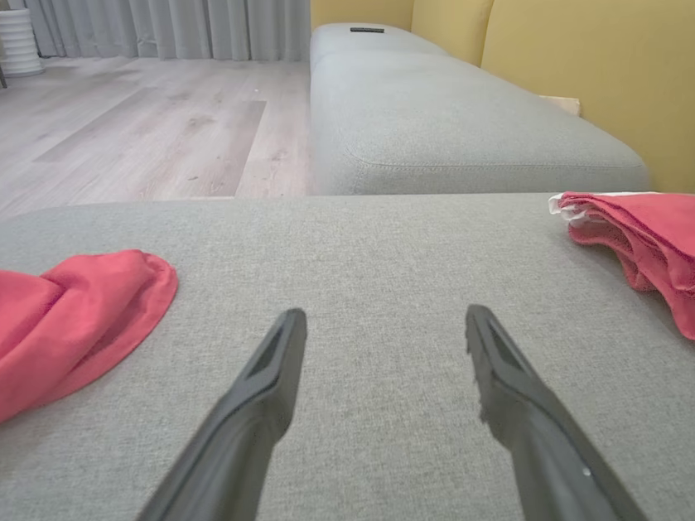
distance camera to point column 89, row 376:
20.8 centimeters.
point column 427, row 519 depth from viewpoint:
15.1 centimeters.
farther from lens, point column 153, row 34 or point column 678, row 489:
Point column 153, row 34.
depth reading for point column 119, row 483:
16.7 centimeters.
